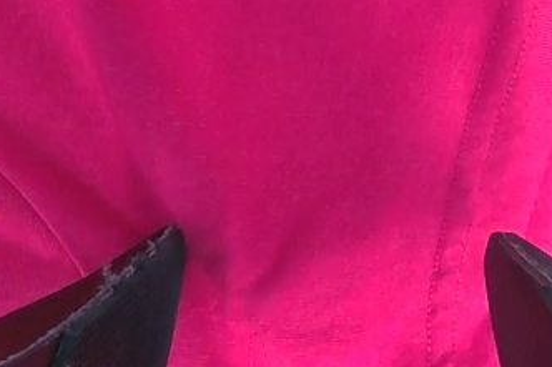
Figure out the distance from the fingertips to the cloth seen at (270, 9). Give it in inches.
2.1 in
